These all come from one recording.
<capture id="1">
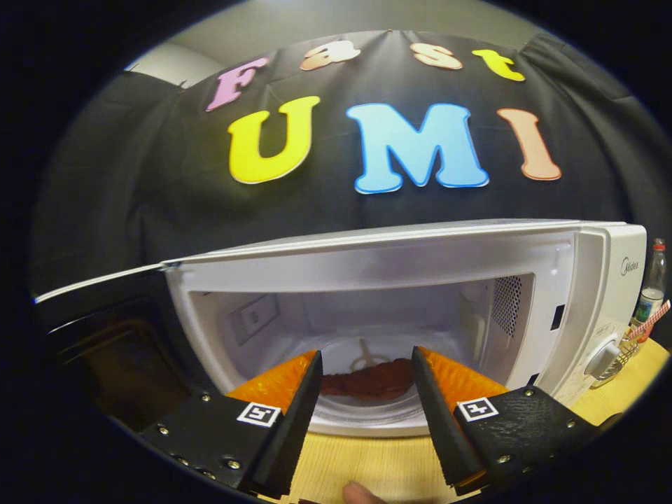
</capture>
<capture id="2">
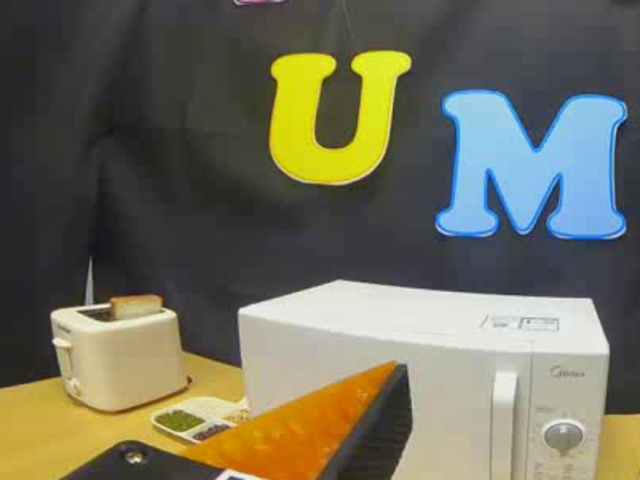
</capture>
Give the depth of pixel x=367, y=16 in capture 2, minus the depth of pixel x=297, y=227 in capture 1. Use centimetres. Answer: 44.3 centimeters
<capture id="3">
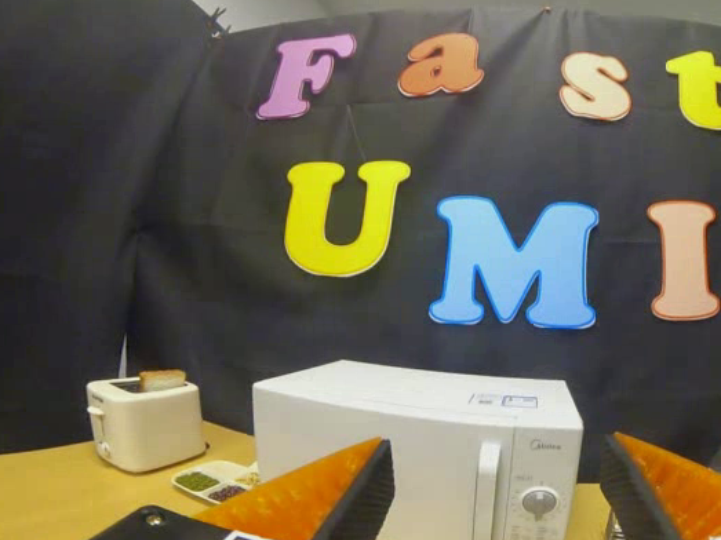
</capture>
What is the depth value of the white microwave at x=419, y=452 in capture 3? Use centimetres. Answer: 44.7 centimeters
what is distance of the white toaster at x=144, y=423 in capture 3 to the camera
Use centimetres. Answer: 65.9 centimeters
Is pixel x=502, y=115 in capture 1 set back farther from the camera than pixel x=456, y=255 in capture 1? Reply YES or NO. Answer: YES
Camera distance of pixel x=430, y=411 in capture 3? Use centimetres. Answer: 46.5 centimeters
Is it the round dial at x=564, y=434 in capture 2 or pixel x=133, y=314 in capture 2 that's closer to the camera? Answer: The round dial at x=564, y=434 in capture 2
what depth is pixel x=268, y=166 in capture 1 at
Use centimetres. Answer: 57.0 centimeters
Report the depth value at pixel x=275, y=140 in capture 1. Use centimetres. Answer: 56.3 centimeters
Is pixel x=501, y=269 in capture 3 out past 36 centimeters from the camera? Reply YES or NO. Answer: YES
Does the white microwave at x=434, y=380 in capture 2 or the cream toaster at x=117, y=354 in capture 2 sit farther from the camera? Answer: The cream toaster
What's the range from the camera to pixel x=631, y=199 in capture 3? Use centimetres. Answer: 80.2 centimeters
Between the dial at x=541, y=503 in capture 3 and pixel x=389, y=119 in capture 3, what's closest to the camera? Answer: The dial at x=541, y=503 in capture 3
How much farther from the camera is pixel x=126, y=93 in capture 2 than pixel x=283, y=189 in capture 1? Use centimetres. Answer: 65.0 centimeters
